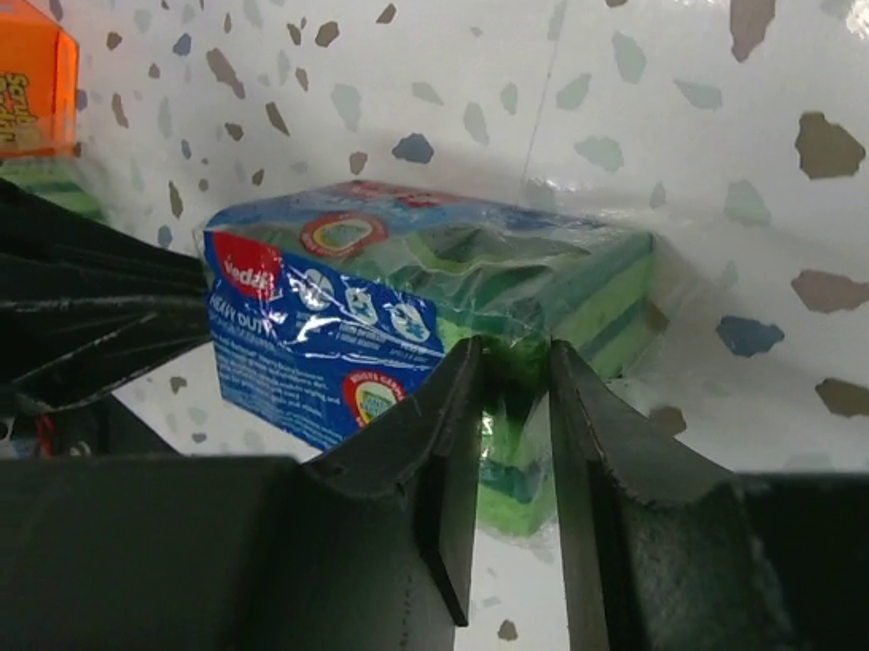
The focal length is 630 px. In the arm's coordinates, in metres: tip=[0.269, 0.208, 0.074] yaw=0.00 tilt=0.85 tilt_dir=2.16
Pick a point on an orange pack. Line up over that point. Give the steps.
Orange pack: pixel (37, 50)
Spot straight below the gripper: (516, 354)
Error right in the picture ≈ -0.342 m
Error up in the picture ≈ 0.102 m
Picture right, in the arm's axes = (cos(yaw), sin(yaw)) = (cos(0.00), sin(0.00)) = (1.000, 0.000)
Picture up, in the arm's axes = (-sin(yaw), cos(yaw)) = (0.000, 1.000)
Move = error right × picture right + error up × picture up = -0.342 × (1.000, 0.000) + 0.102 × (0.000, 1.000) = (-0.342, 0.102) m
Goal = tip + move = (0.269, 0.208) + (-0.342, 0.102) = (-0.073, 0.310) m
Distance to move = √((-0.342)² + 0.102²) = 0.357 m
Lined up already (within 0.02 m)? 0.357 ≥ 0.02, so no
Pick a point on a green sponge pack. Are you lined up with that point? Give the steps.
Green sponge pack: pixel (347, 284)
Spot straight below the gripper: (516, 354)
Error right in the picture ≈ -0.040 m
Error up in the picture ≈ 0.015 m
Picture right, in the arm's axes = (cos(yaw), sin(yaw)) = (cos(0.00), sin(0.00)) = (1.000, 0.000)
Picture up, in the arm's axes = (-sin(yaw), cos(yaw)) = (0.000, 1.000)
Move = error right × picture right + error up × picture up = -0.040 × (1.000, 0.000) + 0.015 × (0.000, 1.000) = (-0.040, 0.015) m
Goal = tip + move = (0.269, 0.208) + (-0.040, 0.015) = (0.229, 0.223) m
Distance to move = √((-0.040)² + 0.015²) = 0.043 m
Lined up (within 0.02 m)? 0.043 ≥ 0.02, so no
